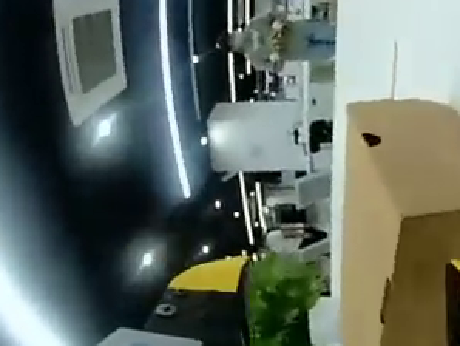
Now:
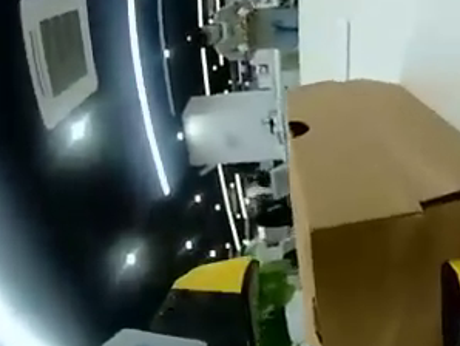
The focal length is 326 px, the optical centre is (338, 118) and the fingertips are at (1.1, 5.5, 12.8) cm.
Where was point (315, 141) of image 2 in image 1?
[387, 152]
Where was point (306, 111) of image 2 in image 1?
[375, 125]
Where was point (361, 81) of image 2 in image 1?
[416, 100]
